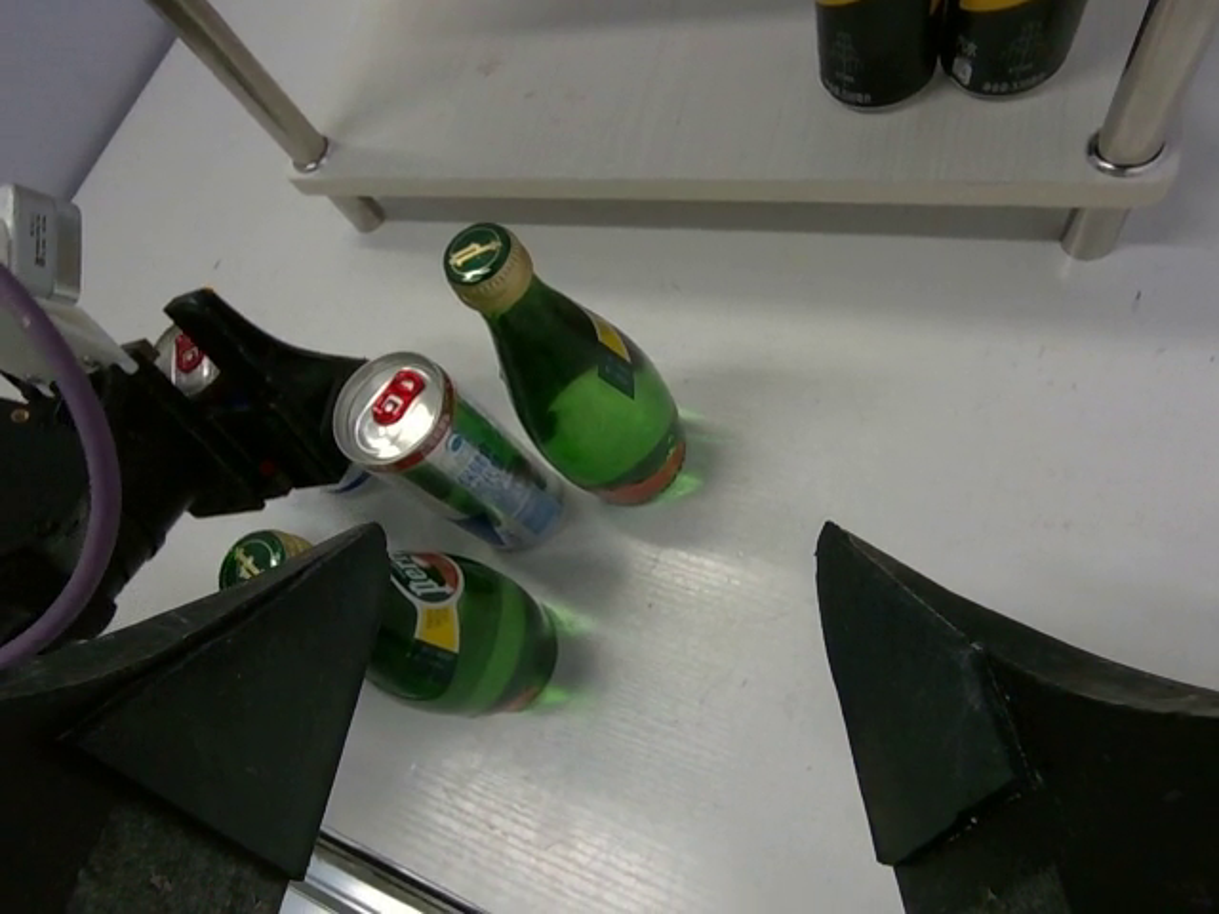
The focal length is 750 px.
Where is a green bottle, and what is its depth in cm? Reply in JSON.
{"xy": [595, 404], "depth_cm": 30.3}
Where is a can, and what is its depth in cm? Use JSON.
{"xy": [408, 427], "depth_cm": 29.7}
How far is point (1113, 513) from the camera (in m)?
0.33
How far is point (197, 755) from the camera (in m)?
0.09
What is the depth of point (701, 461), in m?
0.40
